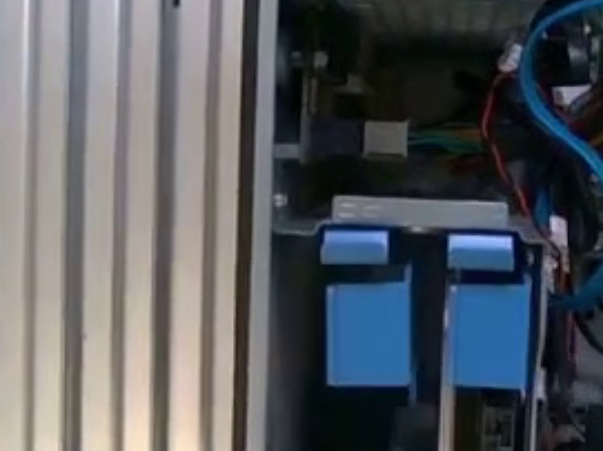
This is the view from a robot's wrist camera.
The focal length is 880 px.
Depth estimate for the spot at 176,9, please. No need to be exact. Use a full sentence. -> The spot at 176,9 has a depth from the camera of 39 cm.
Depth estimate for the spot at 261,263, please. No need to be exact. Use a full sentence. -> The spot at 261,263 has a depth from the camera of 22 cm.
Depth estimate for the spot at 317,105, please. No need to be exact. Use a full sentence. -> The spot at 317,105 has a depth from the camera of 24 cm.
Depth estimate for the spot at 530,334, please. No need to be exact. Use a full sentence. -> The spot at 530,334 has a depth from the camera of 22 cm.
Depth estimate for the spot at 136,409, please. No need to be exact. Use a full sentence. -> The spot at 136,409 has a depth from the camera of 41 cm.
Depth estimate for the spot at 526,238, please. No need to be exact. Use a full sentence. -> The spot at 526,238 has a depth from the camera of 22 cm.
